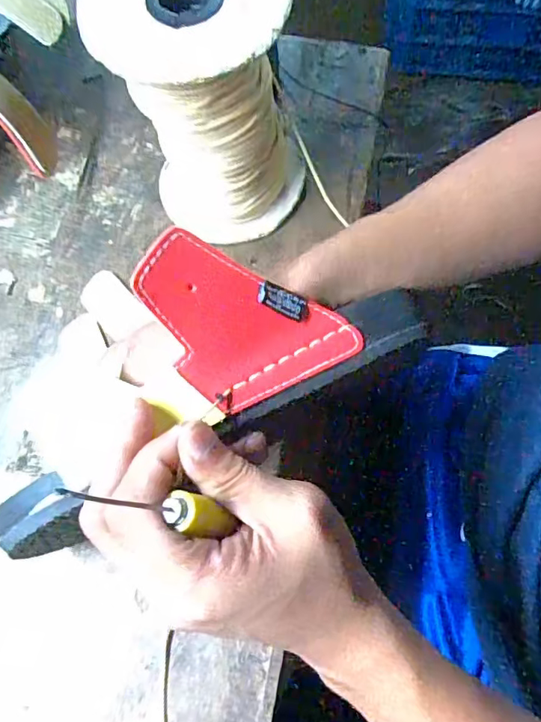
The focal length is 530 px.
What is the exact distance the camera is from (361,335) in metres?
0.26

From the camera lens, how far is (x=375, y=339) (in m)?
0.26

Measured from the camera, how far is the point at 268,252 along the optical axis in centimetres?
36.3

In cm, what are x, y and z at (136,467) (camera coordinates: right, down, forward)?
(-5.0, 4.0, 20.0)

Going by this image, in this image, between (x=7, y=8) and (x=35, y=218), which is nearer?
(x=7, y=8)

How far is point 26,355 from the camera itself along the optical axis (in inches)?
13.89

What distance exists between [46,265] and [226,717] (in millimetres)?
303

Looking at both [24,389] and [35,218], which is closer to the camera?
[24,389]

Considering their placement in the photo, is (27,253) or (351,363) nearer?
(351,363)

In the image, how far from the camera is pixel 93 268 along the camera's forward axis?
373mm

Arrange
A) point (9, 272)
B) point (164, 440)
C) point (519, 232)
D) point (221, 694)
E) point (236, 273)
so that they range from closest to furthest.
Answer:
1. point (164, 440)
2. point (236, 273)
3. point (221, 694)
4. point (519, 232)
5. point (9, 272)

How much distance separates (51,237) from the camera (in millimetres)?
382

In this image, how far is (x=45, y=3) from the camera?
338 mm

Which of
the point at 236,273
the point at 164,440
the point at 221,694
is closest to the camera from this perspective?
the point at 164,440

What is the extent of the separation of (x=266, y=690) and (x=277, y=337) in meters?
0.19

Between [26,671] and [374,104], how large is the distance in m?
0.43

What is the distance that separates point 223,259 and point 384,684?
199 millimetres

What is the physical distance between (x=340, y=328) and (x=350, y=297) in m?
0.02

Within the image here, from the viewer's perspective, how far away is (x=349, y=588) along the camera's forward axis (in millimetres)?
222

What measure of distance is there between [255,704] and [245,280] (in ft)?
0.72

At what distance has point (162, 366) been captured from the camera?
0.767ft

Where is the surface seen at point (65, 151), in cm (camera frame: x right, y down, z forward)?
(-15.3, -15.7, 40.4)

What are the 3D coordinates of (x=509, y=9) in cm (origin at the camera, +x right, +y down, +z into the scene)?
(13.9, -20.4, 30.7)
